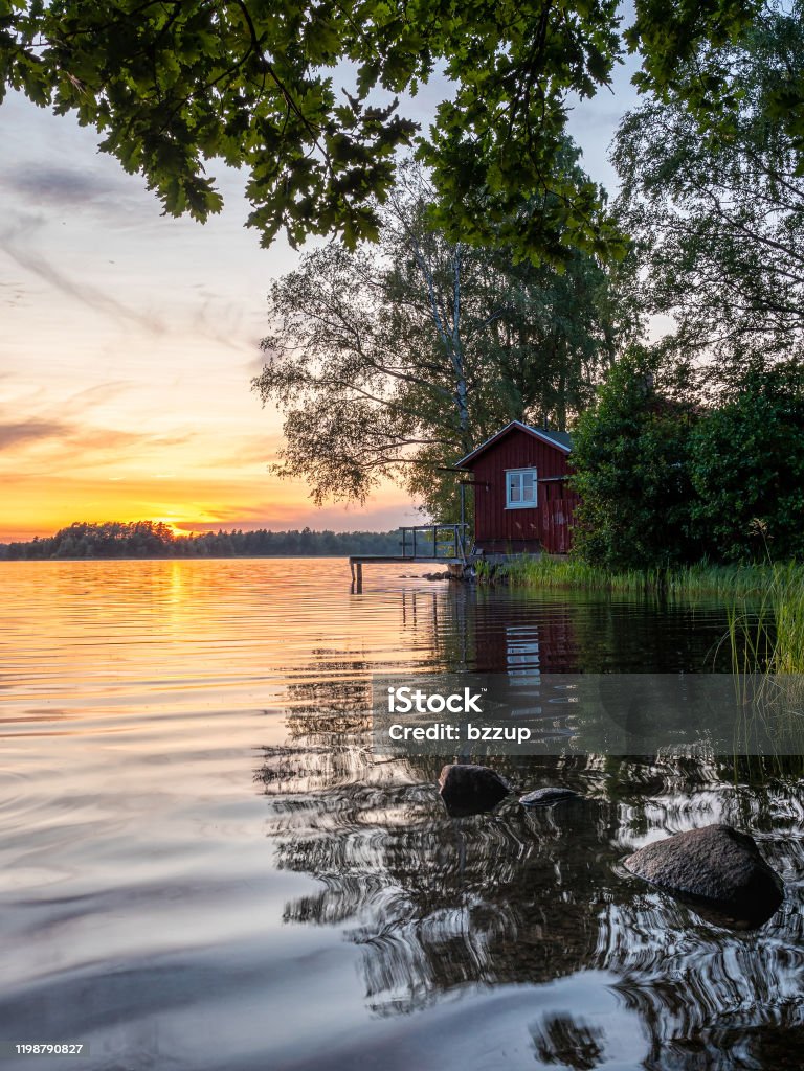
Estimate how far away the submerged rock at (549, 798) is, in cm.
395.5
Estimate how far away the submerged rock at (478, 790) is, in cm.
396.5
